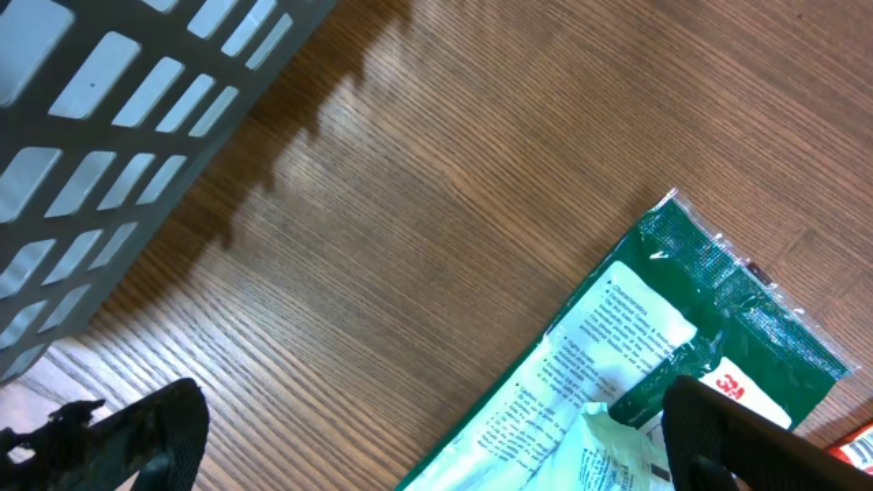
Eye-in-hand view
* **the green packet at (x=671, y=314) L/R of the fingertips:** Right
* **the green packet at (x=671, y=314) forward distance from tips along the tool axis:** 113 millimetres
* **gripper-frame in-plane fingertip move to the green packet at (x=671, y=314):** 117 millimetres to the right / 56 millimetres down
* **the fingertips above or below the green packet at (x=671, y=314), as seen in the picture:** Below
